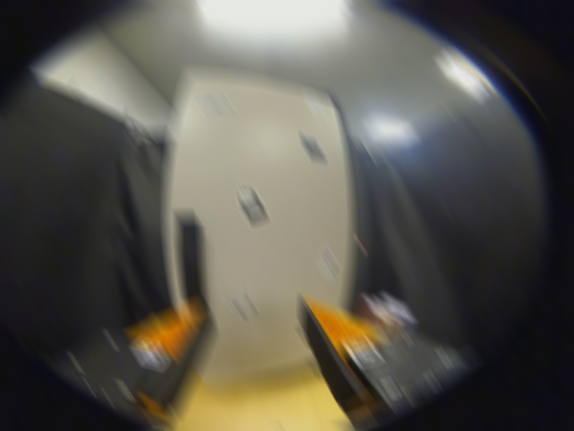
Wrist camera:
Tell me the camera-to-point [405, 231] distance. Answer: 111.8 cm
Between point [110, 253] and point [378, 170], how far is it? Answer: 190.3 cm
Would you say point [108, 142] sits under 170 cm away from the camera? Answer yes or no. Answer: yes
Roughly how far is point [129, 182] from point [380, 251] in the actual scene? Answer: 166.9 cm
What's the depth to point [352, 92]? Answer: 188.1 cm
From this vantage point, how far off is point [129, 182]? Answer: 80.7 cm
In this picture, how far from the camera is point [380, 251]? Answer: 126.6 cm
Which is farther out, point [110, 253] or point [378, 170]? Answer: point [378, 170]
